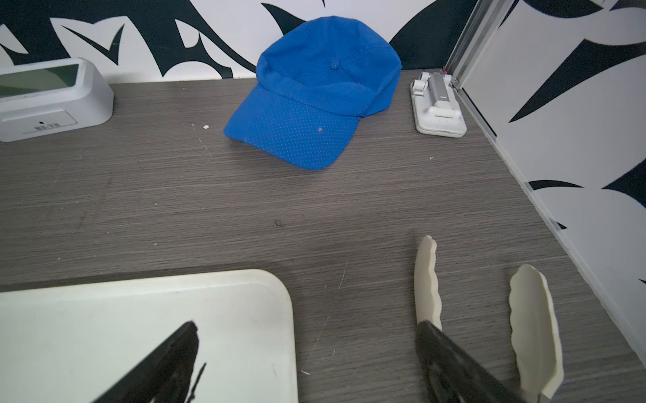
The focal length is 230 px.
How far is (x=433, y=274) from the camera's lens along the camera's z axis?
0.186m

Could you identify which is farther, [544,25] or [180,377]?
[544,25]

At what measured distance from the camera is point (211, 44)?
366 millimetres

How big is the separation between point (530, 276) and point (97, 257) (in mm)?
404

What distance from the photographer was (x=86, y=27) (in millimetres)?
330

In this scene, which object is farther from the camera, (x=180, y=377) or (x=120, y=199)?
(x=120, y=199)

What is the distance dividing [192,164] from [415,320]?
290mm

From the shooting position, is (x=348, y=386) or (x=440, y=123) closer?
(x=348, y=386)

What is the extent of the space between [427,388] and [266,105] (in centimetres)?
28.9

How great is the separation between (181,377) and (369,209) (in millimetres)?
214

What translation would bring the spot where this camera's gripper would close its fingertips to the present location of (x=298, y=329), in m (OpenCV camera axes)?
(-0.007, 0.051, 0.100)

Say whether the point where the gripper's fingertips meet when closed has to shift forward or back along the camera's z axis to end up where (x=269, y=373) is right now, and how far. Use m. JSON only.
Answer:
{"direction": "forward", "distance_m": 0.082}

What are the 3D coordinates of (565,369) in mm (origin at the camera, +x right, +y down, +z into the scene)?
(213, 129, 187)

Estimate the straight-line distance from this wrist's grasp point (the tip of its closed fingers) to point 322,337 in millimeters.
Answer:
113

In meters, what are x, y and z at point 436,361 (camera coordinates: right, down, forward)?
(0.046, 0.053, 0.081)

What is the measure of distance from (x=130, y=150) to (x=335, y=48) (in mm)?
325

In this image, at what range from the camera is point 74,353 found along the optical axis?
0.179 m

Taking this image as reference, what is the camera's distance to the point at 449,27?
0.383 metres

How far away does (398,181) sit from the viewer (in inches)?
10.85

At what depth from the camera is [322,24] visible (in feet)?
1.144

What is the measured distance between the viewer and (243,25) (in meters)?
0.351

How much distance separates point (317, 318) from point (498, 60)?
0.459m

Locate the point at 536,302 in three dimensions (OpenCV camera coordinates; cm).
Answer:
(19.0, 7.7, 18.8)

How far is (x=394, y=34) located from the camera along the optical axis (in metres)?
0.383

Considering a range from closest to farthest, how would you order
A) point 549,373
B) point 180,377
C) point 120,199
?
point 180,377 < point 549,373 < point 120,199

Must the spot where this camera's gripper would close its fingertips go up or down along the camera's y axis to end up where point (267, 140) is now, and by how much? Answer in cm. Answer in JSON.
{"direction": "up", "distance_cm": 11.8}

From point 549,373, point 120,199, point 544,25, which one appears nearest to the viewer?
point 549,373
